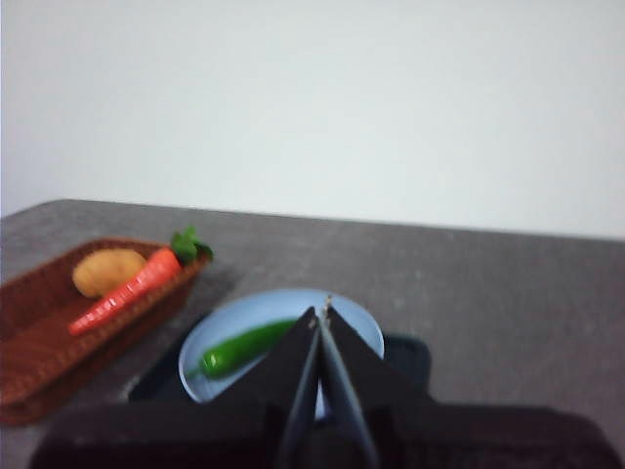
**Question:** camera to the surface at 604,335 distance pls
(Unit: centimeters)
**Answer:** 47.7cm.

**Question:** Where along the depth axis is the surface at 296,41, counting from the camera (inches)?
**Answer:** 28.1in.

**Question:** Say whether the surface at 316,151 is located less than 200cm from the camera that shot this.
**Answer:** Yes.

